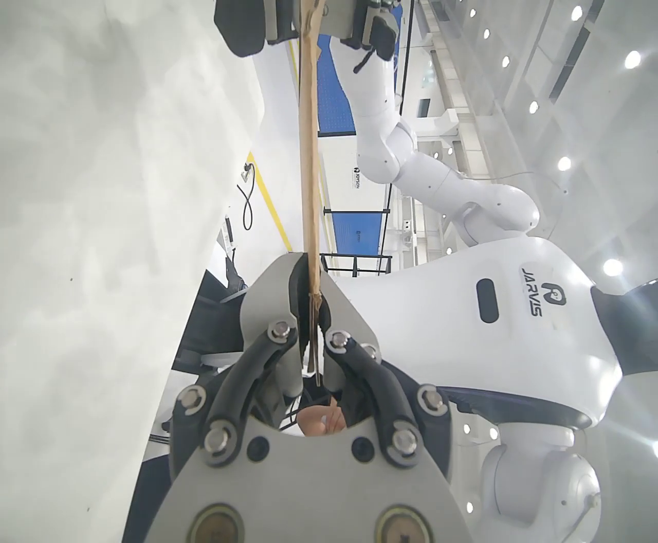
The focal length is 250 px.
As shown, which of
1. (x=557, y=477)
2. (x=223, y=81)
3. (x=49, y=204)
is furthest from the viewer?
(x=223, y=81)

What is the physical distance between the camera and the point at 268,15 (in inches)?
7.57

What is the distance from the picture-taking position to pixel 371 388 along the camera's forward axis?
7.2 cm

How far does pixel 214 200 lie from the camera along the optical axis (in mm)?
434

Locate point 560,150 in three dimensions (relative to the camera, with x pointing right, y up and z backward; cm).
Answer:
(363.4, 185.4, -334.1)

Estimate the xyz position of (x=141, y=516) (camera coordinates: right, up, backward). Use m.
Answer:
(-0.307, -0.427, -0.392)

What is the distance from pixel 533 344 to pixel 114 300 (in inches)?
19.72

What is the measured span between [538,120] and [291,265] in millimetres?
5622

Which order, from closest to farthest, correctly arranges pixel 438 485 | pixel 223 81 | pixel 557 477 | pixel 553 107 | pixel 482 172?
1. pixel 438 485
2. pixel 557 477
3. pixel 223 81
4. pixel 553 107
5. pixel 482 172

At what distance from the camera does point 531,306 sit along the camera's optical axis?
12.11 inches

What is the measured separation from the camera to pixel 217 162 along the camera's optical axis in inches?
17.01

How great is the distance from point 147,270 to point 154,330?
7.9cm

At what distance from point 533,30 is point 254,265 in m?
5.682

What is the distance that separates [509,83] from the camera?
4046 mm

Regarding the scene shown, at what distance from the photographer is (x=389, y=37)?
0.598 feet

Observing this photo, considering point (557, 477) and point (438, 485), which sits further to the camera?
point (557, 477)

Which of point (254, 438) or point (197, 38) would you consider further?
point (197, 38)

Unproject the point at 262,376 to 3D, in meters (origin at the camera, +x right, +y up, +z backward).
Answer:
(-0.016, -0.032, -0.078)

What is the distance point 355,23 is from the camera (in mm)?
201

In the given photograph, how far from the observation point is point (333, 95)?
279.5 centimetres

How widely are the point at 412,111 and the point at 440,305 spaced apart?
21.614 ft

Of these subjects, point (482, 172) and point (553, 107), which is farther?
point (482, 172)

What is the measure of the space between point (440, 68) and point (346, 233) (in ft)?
14.469
